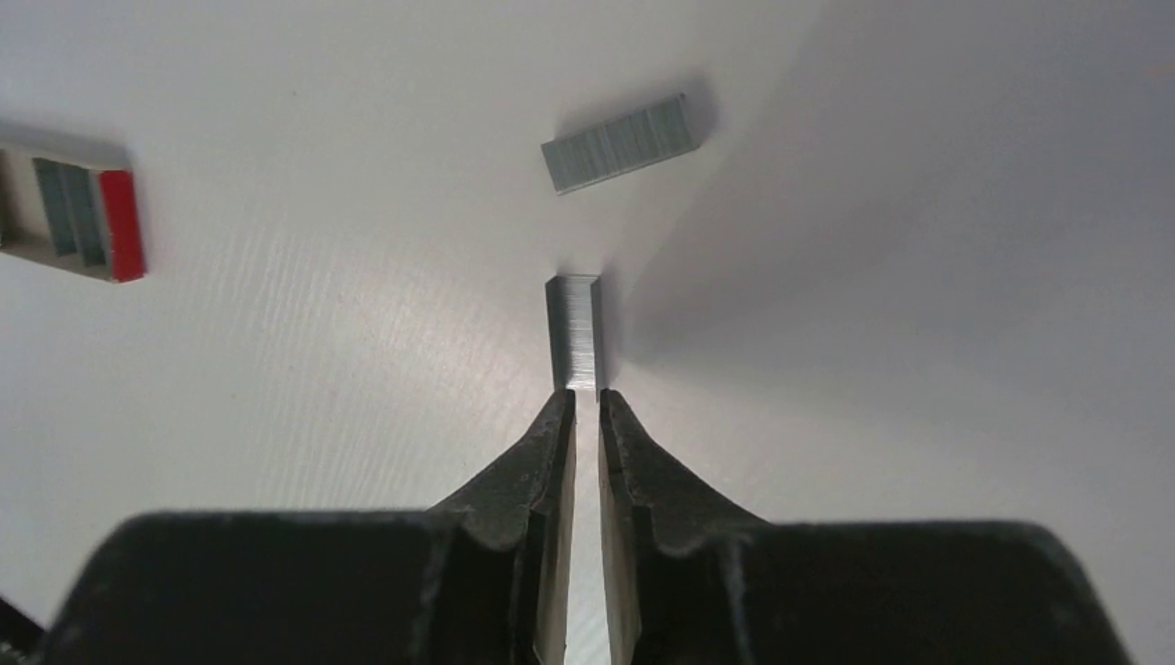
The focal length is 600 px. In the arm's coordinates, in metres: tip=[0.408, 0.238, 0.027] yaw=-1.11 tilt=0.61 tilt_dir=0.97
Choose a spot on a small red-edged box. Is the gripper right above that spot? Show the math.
Small red-edged box: pixel (67, 194)
Going straight down, the gripper lands at: (603, 376)
Offset right in the picture ≈ -0.184 m
Offset up in the picture ≈ 0.042 m
Picture right, in the arm's axes = (cos(yaw), sin(yaw)) = (cos(-1.11), sin(-1.11)) = (0.445, -0.896)
Picture up, in the arm's axes = (-sin(yaw), cos(yaw)) = (0.896, 0.445)
Move = offset right × picture right + offset up × picture up = -0.184 × (0.445, -0.896) + 0.042 × (0.896, 0.445) = (-0.044, 0.184) m
New position = tip + move = (0.408, 0.238) + (-0.044, 0.184) = (0.364, 0.422) m
Distance to move = √((-0.044)² + 0.184²) = 0.189 m
Lined up (within 0.02 m)? 0.189 ≥ 0.02, so no
